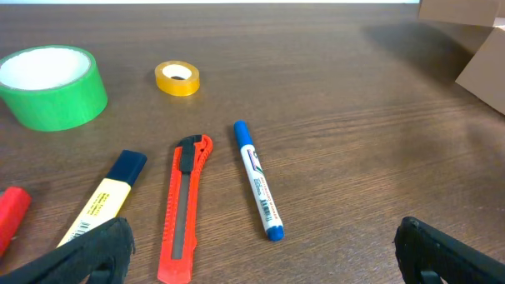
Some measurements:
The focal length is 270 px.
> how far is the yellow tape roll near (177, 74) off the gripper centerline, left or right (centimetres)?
12.1cm to the left
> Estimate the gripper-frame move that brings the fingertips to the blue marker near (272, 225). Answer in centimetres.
0.5cm to the right, then 9.6cm down, then 10.0cm forward
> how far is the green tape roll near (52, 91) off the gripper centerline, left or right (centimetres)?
20.1cm to the left
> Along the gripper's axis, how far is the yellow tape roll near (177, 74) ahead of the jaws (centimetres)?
about 29.0cm
